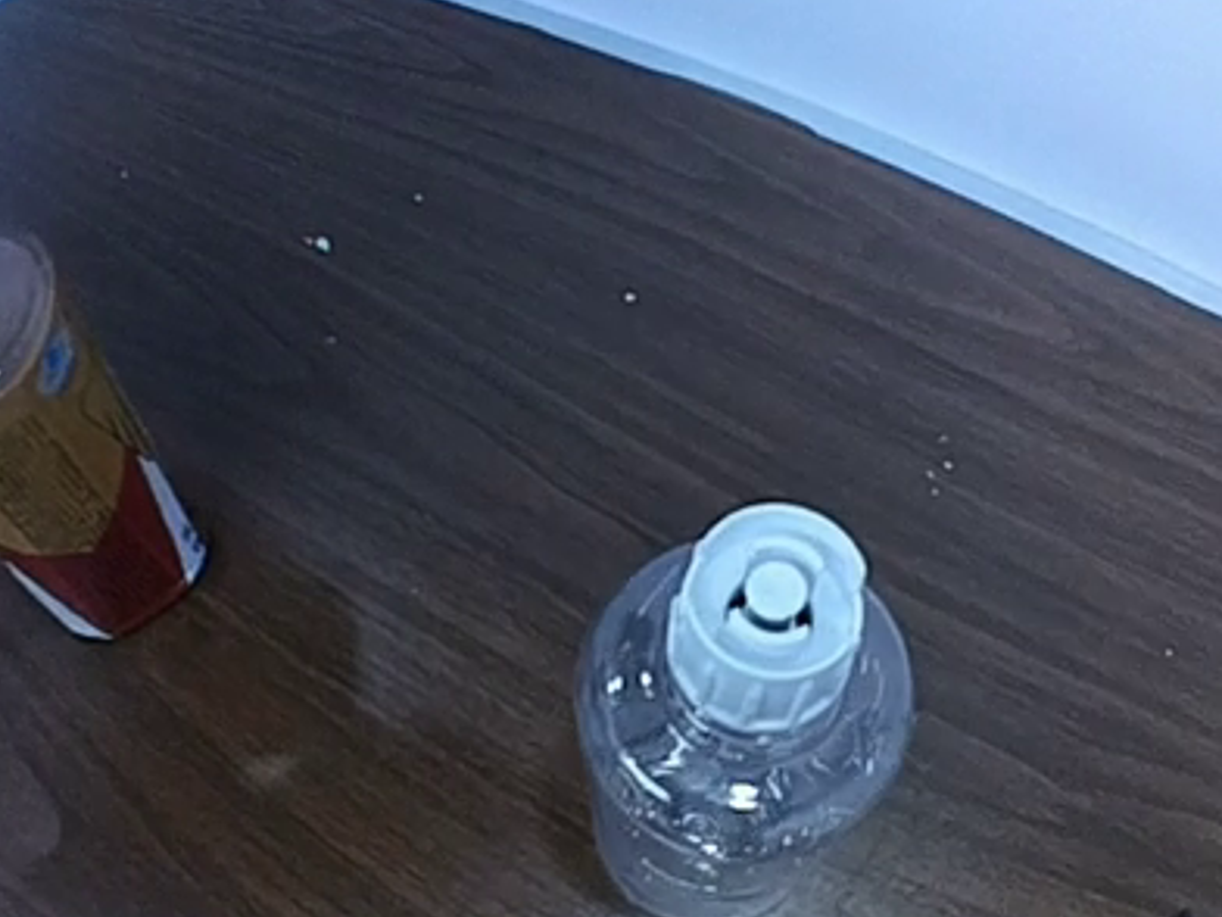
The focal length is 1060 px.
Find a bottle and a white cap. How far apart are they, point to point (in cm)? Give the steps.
Bottle: pixel (749, 669), depth ≈ 16.4 cm
White cap: pixel (768, 606), depth ≈ 16.3 cm
Offset in the image plane ≈ 1.0 cm
Depth offset = 16.4 - 16.3 = 0.1 cm
Distance = sqrt(offset in the image plane^2 + depth offset^2) = sqrt(1.0^2 + 0.1^2) = 1.0 cm
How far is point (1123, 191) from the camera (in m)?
0.450
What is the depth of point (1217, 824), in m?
0.320
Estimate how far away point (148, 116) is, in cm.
48.6
